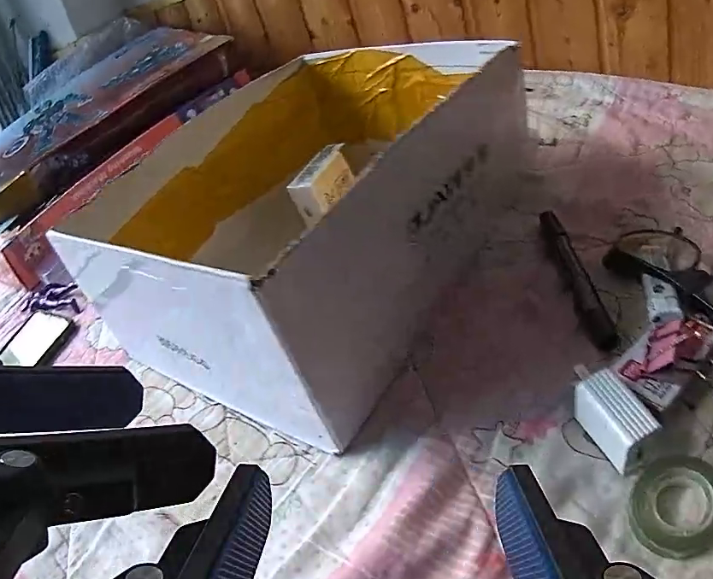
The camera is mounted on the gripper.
[request] Please tell me whether the tape roll located at [678, 505] or the point at [293, 12] is farther from the camera.
[reply] point at [293, 12]
[request] How much distance lies between the tape roll located at [678, 505] and the point at [38, 107], point to point? (Unit: cm) Leave out the unit.
[reply] 108.6
[request] Can you tell me whether the point at [366, 54] or the point at [662, 477] is closer to the camera?
[reply] point at [662, 477]
[request] Camera distance of the point at [344, 348]? (Unit: cm) Leave out the unit.
[reply] 25.0
[request] How much farther than the point at [303, 128] is the point at [38, 107] from the camera? (Unit: cm) Leave out the unit.
[reply] 31.8
[request] What is the depth value of the point at [213, 50]? (Unit: cm) Leave out the unit.
[reply] 73.3
